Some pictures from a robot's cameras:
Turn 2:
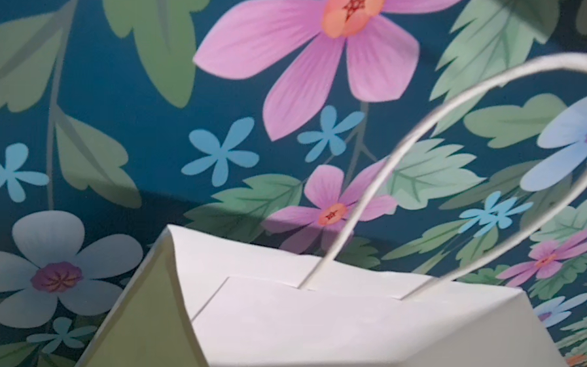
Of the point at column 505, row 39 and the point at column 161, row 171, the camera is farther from the point at column 505, row 39.
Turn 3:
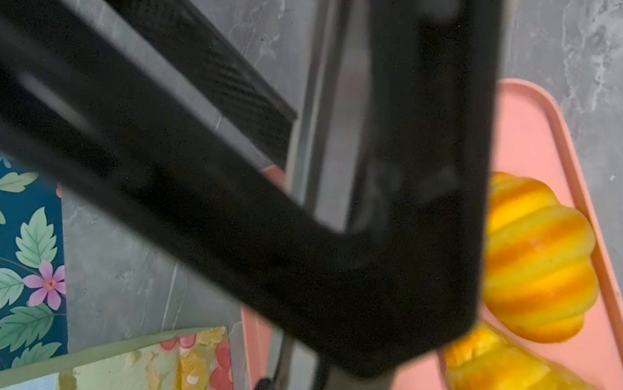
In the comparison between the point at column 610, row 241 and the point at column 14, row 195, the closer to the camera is the point at column 610, row 241.
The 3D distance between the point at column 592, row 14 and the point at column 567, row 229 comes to 0.128 m.
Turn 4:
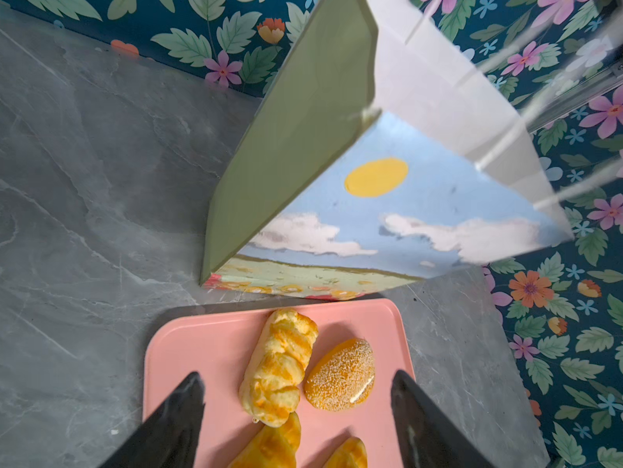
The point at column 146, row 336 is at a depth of 0.252 m.
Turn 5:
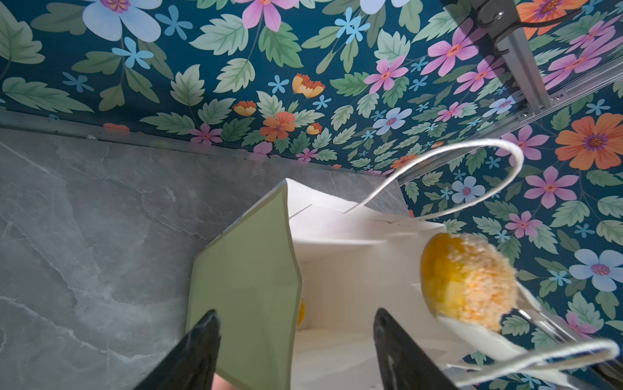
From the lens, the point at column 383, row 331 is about 0.084 m away.
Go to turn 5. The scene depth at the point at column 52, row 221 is 0.258 m.
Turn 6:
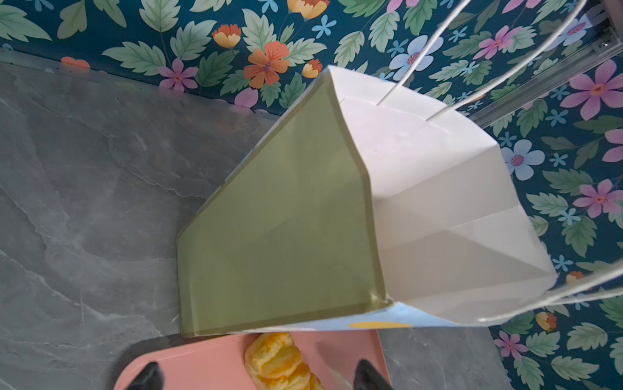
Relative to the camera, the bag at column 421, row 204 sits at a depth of 0.316 m.
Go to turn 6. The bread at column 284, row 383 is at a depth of 0.296 m.
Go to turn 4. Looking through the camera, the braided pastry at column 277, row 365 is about 0.269 m away.
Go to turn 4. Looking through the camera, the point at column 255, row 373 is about 0.268 m away.
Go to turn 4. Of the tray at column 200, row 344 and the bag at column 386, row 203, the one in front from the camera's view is the bag.
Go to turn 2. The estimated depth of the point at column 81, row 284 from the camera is 0.206 m.
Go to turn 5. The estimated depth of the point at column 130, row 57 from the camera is 0.263 m.
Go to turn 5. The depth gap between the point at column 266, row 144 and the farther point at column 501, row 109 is 0.079 m.
